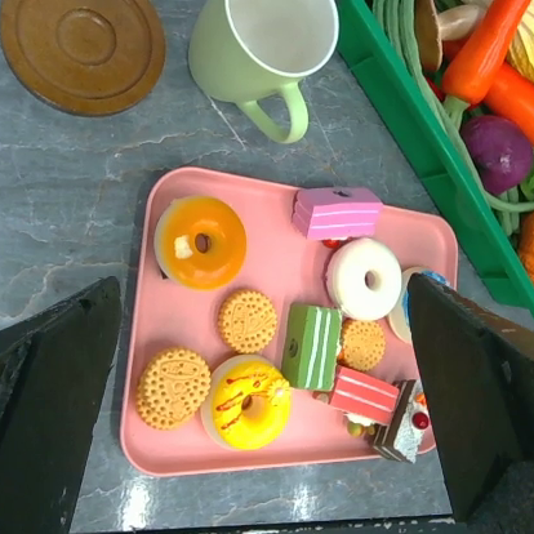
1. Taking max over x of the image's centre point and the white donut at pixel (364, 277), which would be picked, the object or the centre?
the object
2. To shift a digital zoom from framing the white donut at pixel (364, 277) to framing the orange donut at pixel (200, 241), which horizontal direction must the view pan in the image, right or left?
left
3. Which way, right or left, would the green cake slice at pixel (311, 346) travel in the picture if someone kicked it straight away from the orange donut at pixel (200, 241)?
right
